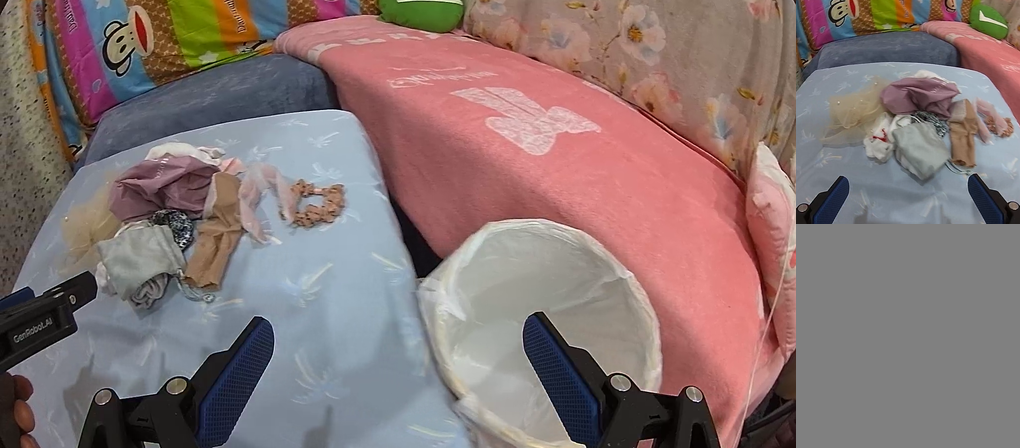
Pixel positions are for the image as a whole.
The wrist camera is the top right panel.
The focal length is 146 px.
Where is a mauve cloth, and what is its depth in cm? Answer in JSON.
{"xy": [920, 95], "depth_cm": 22.6}
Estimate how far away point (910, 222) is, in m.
0.173
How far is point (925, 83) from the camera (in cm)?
22.0
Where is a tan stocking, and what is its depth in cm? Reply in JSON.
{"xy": [962, 131], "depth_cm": 25.7}
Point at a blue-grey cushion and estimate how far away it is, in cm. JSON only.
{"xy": [887, 50], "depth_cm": 56.3}
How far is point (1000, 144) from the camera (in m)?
0.259
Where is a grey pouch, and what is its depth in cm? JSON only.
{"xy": [920, 150], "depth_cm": 19.2}
